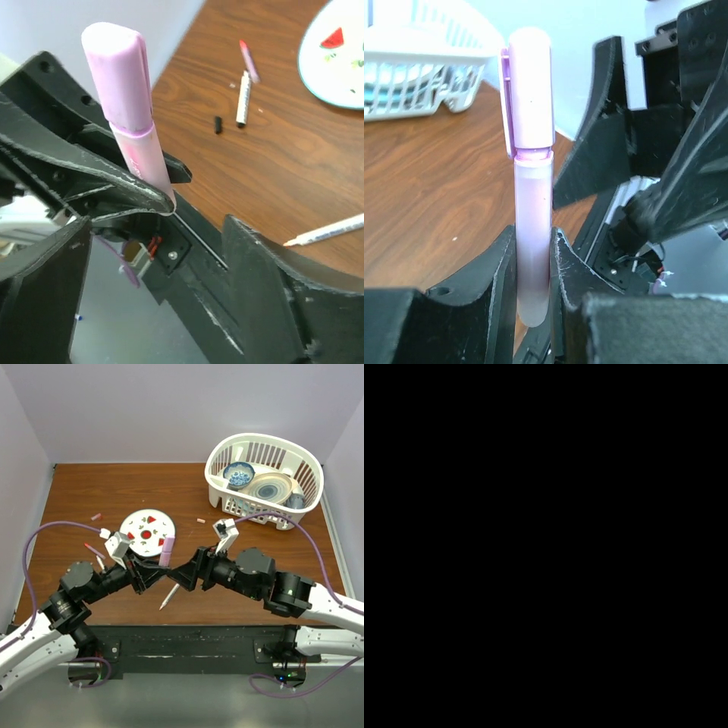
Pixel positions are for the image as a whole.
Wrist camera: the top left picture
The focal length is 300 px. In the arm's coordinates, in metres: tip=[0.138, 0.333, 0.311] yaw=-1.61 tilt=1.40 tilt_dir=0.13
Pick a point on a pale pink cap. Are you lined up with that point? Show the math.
Pale pink cap: pixel (116, 76)
Spot straight below the gripper: (334, 284)
Gap right in the picture ≈ 0.033 m (as if seen from straight overhead; perspective puts the point's pixel left of the landing spot)
Gap up in the picture ≈ 0.034 m
Picture right, in the arm's axes = (cos(yaw), sin(yaw)) = (cos(-1.61), sin(-1.61)) = (-0.039, -0.999)
Picture up, in the arm's axes = (-sin(yaw), cos(yaw)) = (0.999, -0.039)
Move = gap right * picture right + gap up * picture up = 0.033 * (-0.039, -0.999) + 0.034 * (0.999, -0.039) = (0.033, -0.034) m
Goal = tip + move = (0.138, 0.333) + (0.033, -0.034) = (0.171, 0.299) m
Distance to move = sqrt(0.033^2 + (-0.034)^2) = 0.047 m
Lined up (within 0.02 m)? 0.047 >= 0.02, so no
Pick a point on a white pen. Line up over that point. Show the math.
White pen: pixel (334, 228)
Spot straight below the gripper: (334, 284)
Gap right in the picture ≈ 0.016 m
Gap up in the picture ≈ 0.063 m
Picture right, in the arm's axes = (cos(yaw), sin(yaw)) = (cos(-1.61), sin(-1.61)) = (-0.039, -0.999)
Picture up, in the arm's axes = (-sin(yaw), cos(yaw)) = (0.999, -0.039)
Move = gap right * picture right + gap up * picture up = 0.016 * (-0.039, -0.999) + 0.063 * (0.999, -0.039) = (0.062, -0.018) m
Goal = tip + move = (0.138, 0.333) + (0.062, -0.018) = (0.200, 0.315) m
Distance to move = sqrt(0.062^2 + (-0.018)^2) = 0.065 m
Lined up before the move (within 0.02 m)? 0.065 >= 0.02, so no
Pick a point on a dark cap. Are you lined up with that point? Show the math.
Dark cap: pixel (218, 123)
Spot straight below the gripper: (334, 284)
Gap right in the picture ≈ -0.118 m
Gap up in the picture ≈ 0.282 m
Picture right, in the arm's axes = (cos(yaw), sin(yaw)) = (cos(-1.61), sin(-1.61)) = (-0.039, -0.999)
Picture up, in the arm's axes = (-sin(yaw), cos(yaw)) = (0.999, -0.039)
Move = gap right * picture right + gap up * picture up = -0.118 * (-0.039, -0.999) + 0.282 * (0.999, -0.039) = (0.286, 0.107) m
Goal = tip + move = (0.138, 0.333) + (0.286, 0.107) = (0.424, 0.440) m
Distance to move = sqrt(0.286^2 + 0.107^2) = 0.305 m
Lined up (within 0.02 m)? 0.305 >= 0.02, so no
